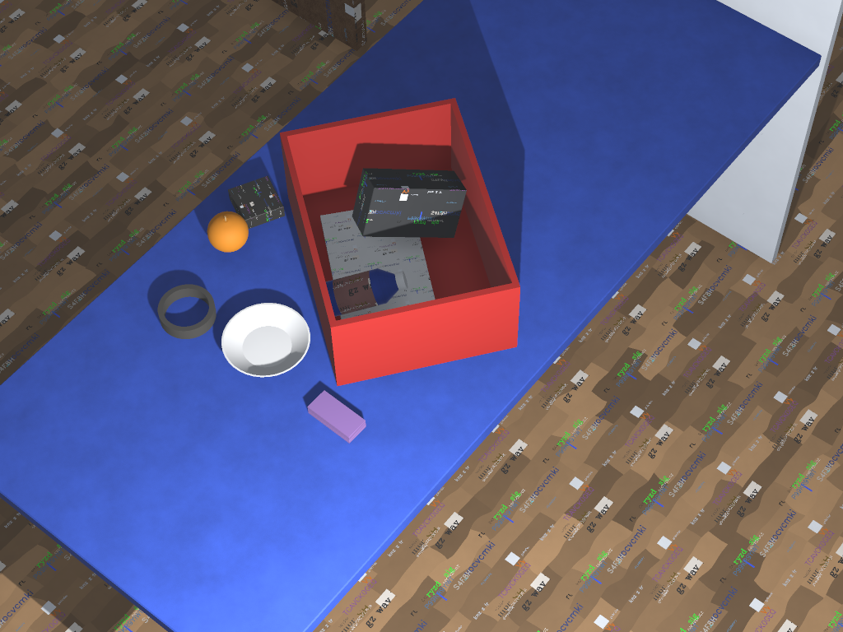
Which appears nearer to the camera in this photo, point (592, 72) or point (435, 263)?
point (435, 263)

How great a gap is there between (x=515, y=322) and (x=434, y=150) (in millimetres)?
392

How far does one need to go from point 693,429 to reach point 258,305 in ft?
3.46

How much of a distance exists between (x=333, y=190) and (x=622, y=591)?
3.128ft

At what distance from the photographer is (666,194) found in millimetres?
2895

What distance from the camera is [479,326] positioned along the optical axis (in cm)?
264.6

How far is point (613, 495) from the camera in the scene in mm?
3290

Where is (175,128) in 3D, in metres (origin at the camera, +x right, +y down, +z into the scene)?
(-0.564, -0.430, 3.839)

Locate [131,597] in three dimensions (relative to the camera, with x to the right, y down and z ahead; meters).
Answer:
(-0.432, 0.420, 2.491)

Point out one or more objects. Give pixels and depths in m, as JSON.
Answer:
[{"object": "plate", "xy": [266, 340], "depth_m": 2.734}]

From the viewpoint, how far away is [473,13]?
3.14 m

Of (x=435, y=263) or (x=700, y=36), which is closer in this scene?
(x=435, y=263)

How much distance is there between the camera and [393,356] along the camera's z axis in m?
2.66

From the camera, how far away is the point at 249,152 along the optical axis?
12.453ft

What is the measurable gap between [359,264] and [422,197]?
0.525ft

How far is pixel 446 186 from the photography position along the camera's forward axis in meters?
2.77

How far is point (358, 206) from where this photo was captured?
2.78 metres

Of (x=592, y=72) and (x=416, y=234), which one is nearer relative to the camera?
(x=416, y=234)
